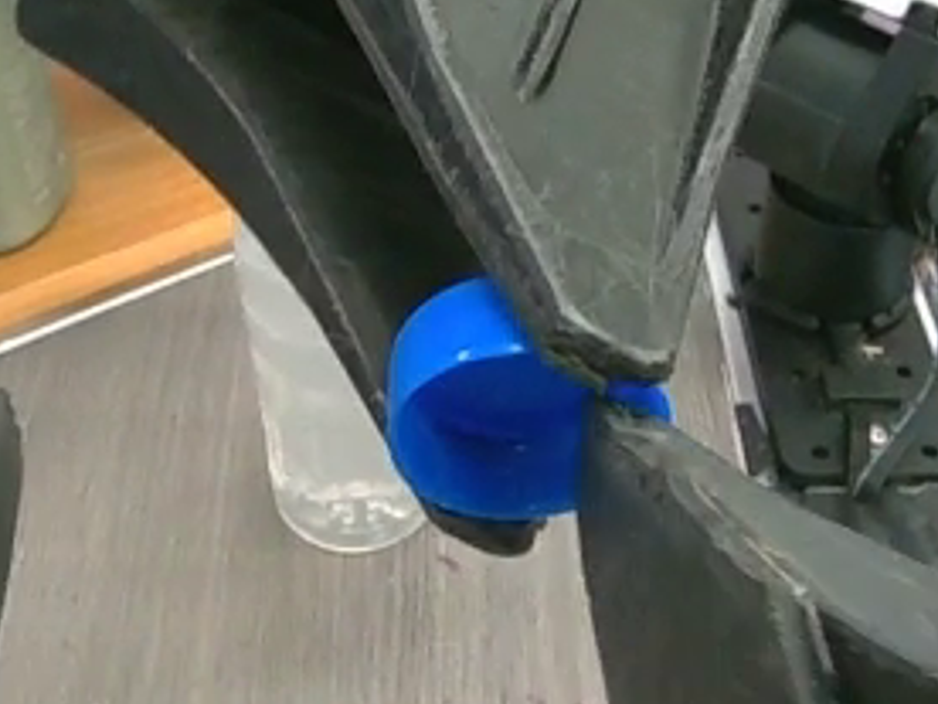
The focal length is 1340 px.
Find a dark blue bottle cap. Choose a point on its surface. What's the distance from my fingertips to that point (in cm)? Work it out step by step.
Where the fingertips would meet: at (295, 423), depth ≈ 14.9 cm
Dark blue bottle cap: at (484, 420), depth ≈ 14.5 cm
Forward = object depth − fingertip depth = 14.5 − 14.9 = -0.4 cm
Right of the fingertips ≈ 2.1 cm
Down from the fingertips ≈ -0.1 cm
Total distance = √(forward² + right² + down²) = √((-0.4)² + 2.1² + (-0.1)²) = 2.1 cm
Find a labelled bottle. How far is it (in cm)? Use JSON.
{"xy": [341, 491], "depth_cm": 47.0}
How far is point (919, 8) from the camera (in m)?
0.436
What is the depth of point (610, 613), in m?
0.136
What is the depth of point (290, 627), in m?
0.470
